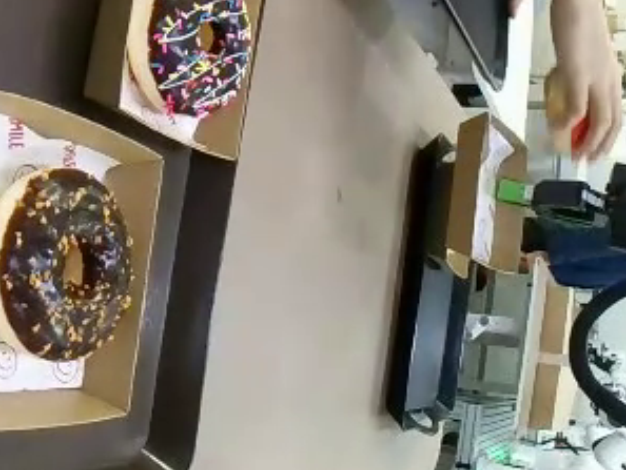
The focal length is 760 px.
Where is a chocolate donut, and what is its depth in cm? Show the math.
Position in the image: (53, 243)
Endpoints: (56, 169), (56, 359)
Size in pixels = 359 − 169 = 190 px
Actual size ≈ 9.0 cm
Depth = focal length × actual size ÷ size in pixels = 760 × 9.0 ÷ 190 = 36.0 cm
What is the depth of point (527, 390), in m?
3.016
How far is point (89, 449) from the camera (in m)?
0.434
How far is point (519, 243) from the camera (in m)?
0.788
